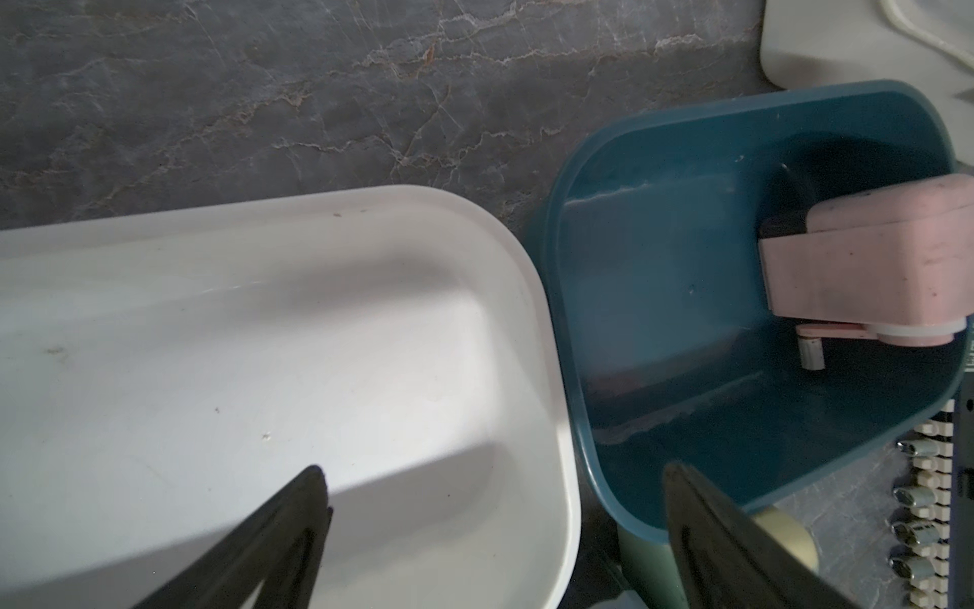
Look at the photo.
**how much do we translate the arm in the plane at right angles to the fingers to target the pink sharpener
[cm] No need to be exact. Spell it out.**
Right: nineteen centimetres / up: two centimetres.

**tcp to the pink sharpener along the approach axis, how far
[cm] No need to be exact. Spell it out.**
Ten centimetres.

